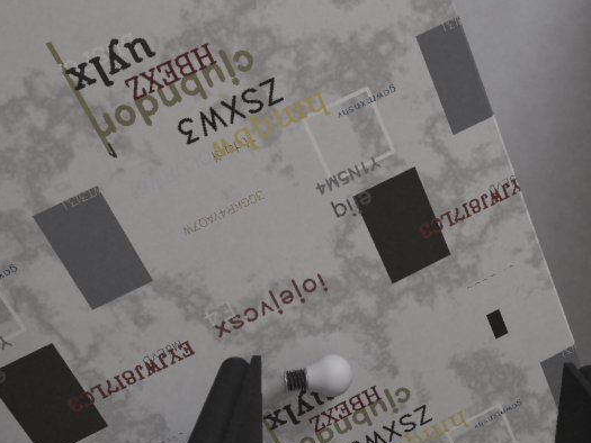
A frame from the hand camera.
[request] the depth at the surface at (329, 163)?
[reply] 275 mm
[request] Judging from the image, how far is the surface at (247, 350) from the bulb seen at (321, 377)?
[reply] 43 mm
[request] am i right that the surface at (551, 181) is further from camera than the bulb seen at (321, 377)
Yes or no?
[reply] Yes
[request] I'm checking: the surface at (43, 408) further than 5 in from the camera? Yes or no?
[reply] Yes
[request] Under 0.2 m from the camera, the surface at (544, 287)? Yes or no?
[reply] No
